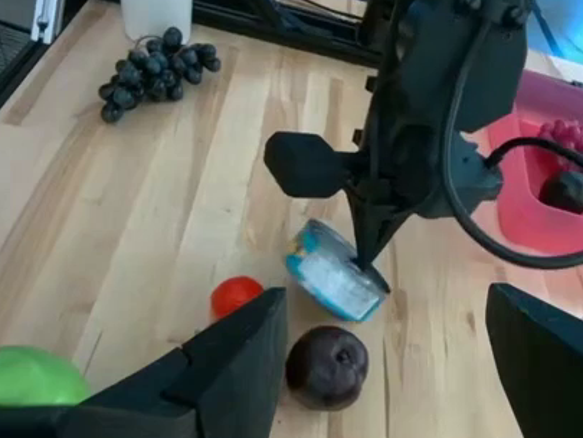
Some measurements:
Looking at pixel [340, 113] and pixel [2, 29], what sits nearer the lens is pixel [340, 113].
Looking at pixel [536, 389] and pixel [491, 23], what sits nearer the lens is pixel [536, 389].
Looking at pixel [373, 48] and pixel [326, 234], what sits nearer the lens is pixel [326, 234].
Along the camera's viewing axis, pixel [579, 51] is 283.8 cm out.
The distance of pixel [326, 234] from pixel [491, 23] is about 20.4 cm.
